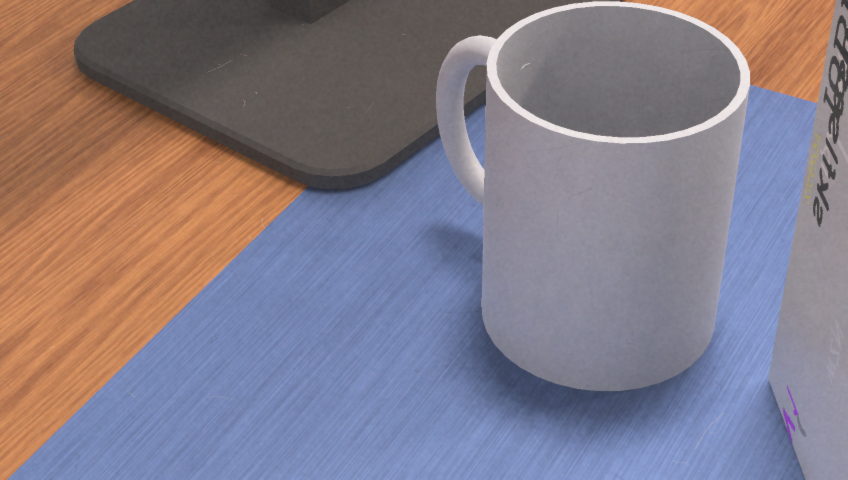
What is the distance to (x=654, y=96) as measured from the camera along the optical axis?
54.0 centimetres

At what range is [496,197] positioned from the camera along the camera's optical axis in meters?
0.51

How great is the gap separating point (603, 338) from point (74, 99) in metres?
0.28

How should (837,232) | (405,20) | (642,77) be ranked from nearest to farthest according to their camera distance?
(837,232)
(642,77)
(405,20)

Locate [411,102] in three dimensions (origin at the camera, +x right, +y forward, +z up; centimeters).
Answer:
(-0.5, 64.3, 5.7)

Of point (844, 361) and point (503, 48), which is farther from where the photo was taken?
point (503, 48)

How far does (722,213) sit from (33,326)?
0.24 metres

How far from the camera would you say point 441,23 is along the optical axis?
27.24 inches

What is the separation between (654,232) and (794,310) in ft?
0.17

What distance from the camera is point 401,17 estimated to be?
2.284 ft

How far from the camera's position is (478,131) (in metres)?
0.64

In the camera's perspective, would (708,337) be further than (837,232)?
Yes

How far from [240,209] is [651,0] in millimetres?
236

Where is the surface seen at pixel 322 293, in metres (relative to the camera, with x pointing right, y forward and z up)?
(-0.037, 0.565, -0.019)

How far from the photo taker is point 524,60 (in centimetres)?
52.3

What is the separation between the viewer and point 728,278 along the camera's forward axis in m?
0.57

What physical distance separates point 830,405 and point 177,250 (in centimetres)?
24.9

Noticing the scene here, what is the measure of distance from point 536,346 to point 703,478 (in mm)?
70

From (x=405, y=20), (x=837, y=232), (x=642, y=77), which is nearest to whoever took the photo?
(x=837, y=232)

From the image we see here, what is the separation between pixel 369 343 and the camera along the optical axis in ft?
1.78

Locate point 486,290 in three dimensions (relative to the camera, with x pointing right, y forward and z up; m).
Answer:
(0.022, 0.539, -0.017)

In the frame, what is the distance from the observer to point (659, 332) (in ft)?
1.68

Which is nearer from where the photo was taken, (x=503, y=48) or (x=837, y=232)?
(x=837, y=232)
